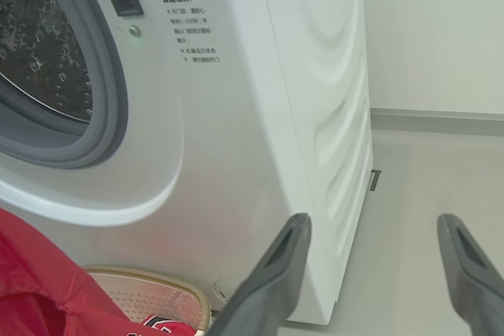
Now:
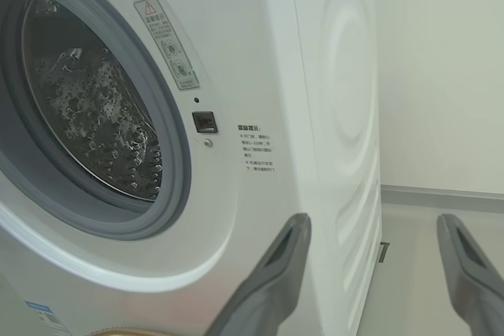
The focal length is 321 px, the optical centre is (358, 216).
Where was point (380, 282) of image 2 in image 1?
[370, 212]
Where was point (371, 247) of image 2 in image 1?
[360, 174]
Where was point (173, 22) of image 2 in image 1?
out of view
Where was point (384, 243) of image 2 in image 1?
[375, 170]
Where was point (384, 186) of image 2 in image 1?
[373, 109]
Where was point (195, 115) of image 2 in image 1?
out of view
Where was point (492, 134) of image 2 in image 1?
[495, 41]
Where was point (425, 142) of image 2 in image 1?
[419, 53]
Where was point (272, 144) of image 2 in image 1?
[211, 22]
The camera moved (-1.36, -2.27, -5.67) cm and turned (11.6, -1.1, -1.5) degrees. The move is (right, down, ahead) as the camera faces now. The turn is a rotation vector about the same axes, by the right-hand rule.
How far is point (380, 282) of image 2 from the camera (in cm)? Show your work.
Match in image 1: (370, 212)
Lens distortion: small
Without the rotation = (370, 212) rotated by (-11.6, 1.1, 1.5) degrees = (376, 278)
Shift in x = 376 - 380 = -4 px, too small to triangulate
Estimated depth ≈ 79.8 cm
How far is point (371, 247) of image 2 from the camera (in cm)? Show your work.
Match in image 1: (360, 174)
Lens distortion: small
Without the rotation = (360, 174) rotated by (-11.6, 1.1, 1.5) degrees = (366, 239)
Shift in y = 239 - 247 = -8 px, too small to triangulate
Estimated depth ≈ 75.3 cm
